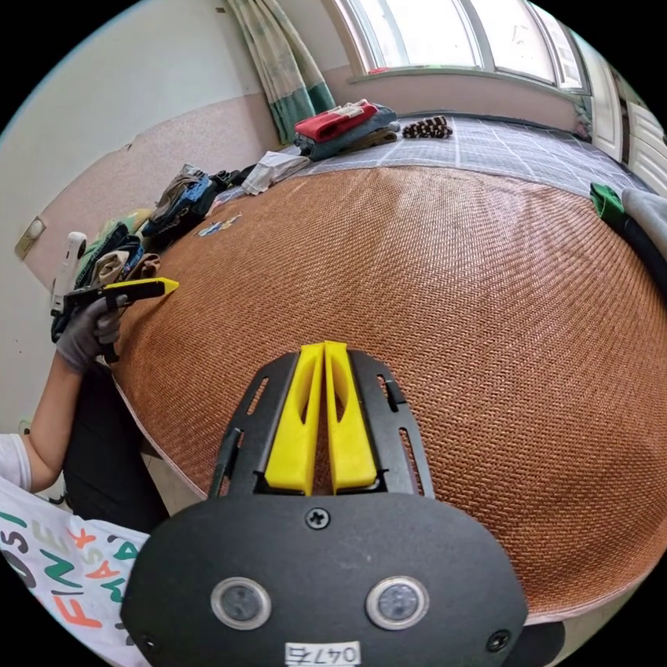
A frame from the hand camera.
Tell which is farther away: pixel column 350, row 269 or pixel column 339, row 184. The more distant is pixel column 339, row 184.
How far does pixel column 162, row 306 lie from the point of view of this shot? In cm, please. About 39.5 cm from the camera.
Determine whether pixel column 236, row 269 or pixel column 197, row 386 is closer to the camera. Pixel column 197, row 386, it seems.
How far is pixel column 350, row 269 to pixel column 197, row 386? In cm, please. 24.1 cm
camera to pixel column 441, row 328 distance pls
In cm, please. Close to 19.4 cm.
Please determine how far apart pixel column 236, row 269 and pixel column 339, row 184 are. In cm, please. It's about 35.4 cm.
